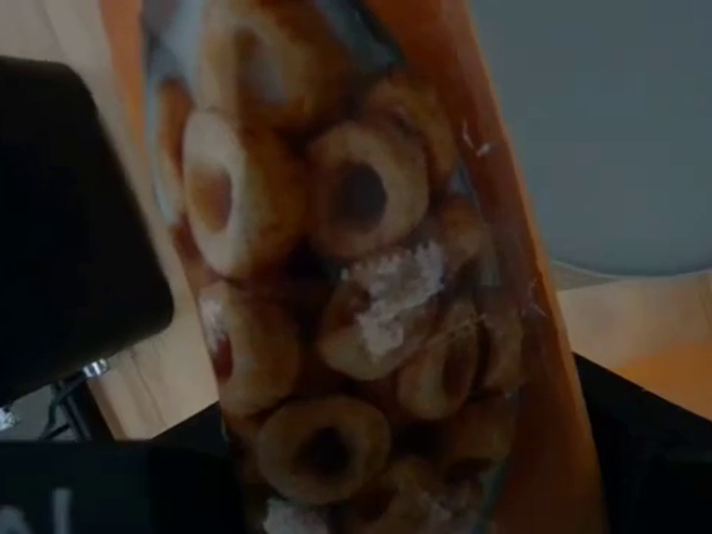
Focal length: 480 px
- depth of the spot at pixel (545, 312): 0.067 m
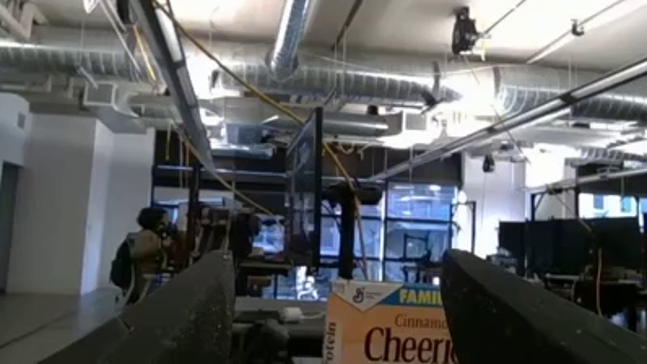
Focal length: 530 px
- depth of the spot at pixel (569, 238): 4.572 m
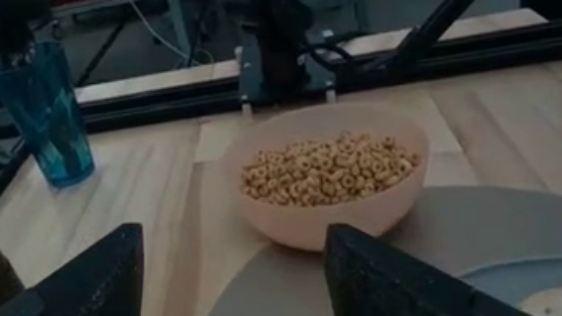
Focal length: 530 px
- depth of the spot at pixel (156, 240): 0.491 m
